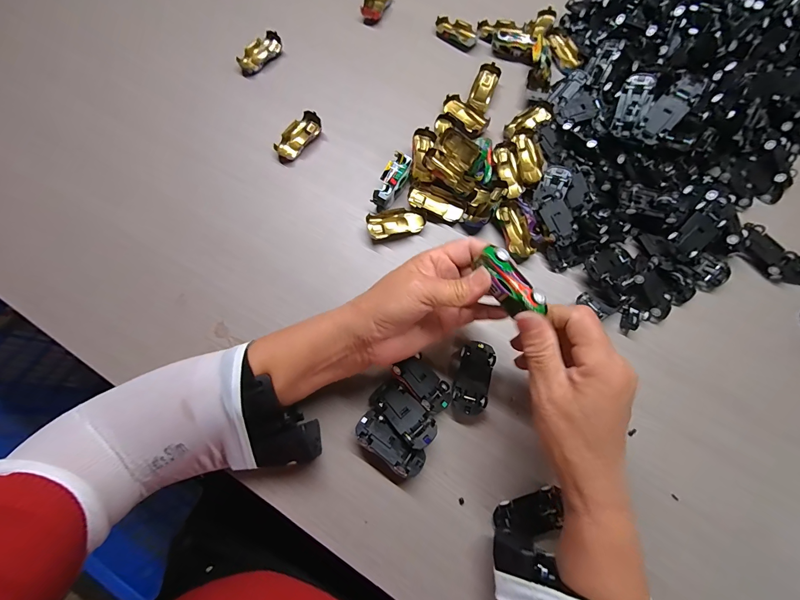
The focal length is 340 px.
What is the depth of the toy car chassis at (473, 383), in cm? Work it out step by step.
Edges: (478, 341), (464, 415)
Physical span ≈ 7.1 cm
Span in the image = sqrt((478 - 464)^2 + (415 - 341)^2) = 75 px
Depth = focal length * physical span / span in the image = 340 * 7.1 / 75 = 32.2 cm
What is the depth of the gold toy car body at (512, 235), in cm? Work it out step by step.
Edges: (503, 204), (526, 260)
Physical span ≈ 6.5 cm
Span in the image = sqrt((526 - 503)^2 + (260 - 204)^2) = 61 px
Depth = focal length * physical span / span in the image = 340 * 6.5 / 61 = 36.2 cm
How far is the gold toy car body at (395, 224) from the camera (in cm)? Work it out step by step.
Edges: (367, 228), (424, 218)
Physical span ≈ 6.4 cm
Span in the image = sqrt((424 - 367)^2 + (228 - 218)^2) = 58 px
Depth = focal length * physical span / span in the image = 340 * 6.4 / 58 = 37.5 cm
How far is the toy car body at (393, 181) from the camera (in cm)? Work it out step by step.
Edges: (406, 154), (377, 212)
Physical span ≈ 7.0 cm
Span in the image = sqrt((406 - 377)^2 + (212 - 154)^2) = 65 px
Depth = focal length * physical span / span in the image = 340 * 7.0 / 65 = 36.6 cm
